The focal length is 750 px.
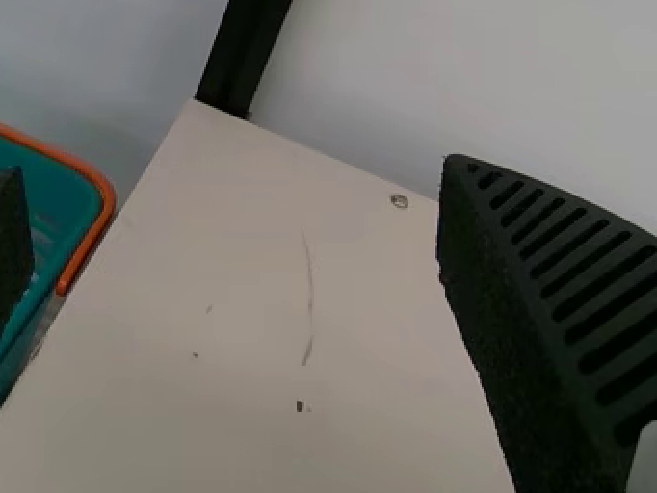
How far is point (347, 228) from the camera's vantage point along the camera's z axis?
496 mm

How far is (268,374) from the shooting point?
39.3cm

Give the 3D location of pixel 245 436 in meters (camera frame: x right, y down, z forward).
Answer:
(-0.039, 0.089, 0.364)

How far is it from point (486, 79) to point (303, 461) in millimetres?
316

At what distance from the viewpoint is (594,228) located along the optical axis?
0.102 metres

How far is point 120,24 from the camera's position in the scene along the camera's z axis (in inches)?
21.80

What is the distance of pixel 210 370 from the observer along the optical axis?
0.380 metres

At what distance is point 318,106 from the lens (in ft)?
1.903

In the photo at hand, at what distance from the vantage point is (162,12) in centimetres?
54.3

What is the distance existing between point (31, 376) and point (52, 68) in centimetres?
33.4

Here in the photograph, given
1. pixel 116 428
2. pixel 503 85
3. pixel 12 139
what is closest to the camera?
pixel 116 428

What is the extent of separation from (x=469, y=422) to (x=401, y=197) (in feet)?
0.584

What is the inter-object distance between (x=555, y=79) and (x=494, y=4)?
75 mm

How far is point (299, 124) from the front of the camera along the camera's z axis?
0.591 m

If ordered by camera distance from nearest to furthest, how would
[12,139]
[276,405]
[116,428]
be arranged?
[116,428]
[276,405]
[12,139]

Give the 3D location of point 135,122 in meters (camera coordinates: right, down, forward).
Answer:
(-0.161, -0.104, 0.613)

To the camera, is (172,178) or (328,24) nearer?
(172,178)

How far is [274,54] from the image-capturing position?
0.552 m

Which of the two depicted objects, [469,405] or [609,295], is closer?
[609,295]

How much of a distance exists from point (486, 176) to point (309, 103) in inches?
18.61

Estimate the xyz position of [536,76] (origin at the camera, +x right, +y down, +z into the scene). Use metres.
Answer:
(0.151, -0.124, 0.544)

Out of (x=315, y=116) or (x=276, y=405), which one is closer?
(x=276, y=405)

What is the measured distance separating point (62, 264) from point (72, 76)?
0.229 metres
